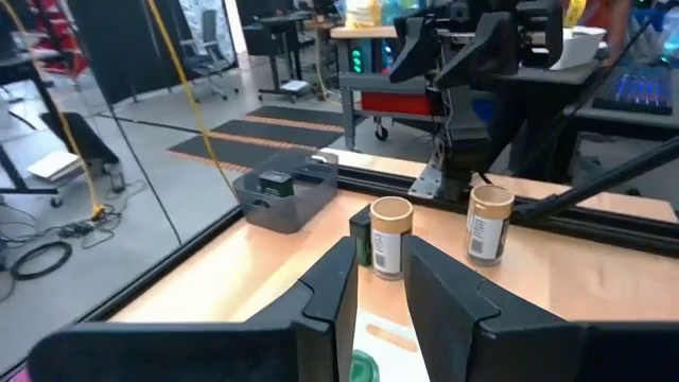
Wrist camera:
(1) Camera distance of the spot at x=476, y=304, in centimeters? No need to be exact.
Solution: Approx. 6 centimeters
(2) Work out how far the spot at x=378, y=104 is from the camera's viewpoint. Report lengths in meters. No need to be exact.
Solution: Approx. 2.47 meters
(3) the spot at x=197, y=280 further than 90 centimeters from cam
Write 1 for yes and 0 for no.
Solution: 0
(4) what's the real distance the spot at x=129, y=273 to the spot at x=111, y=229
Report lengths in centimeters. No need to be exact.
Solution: Approx. 56 centimeters
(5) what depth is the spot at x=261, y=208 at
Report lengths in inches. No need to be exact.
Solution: Approx. 24 inches
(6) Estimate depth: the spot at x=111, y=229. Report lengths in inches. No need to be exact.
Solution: Approx. 87 inches
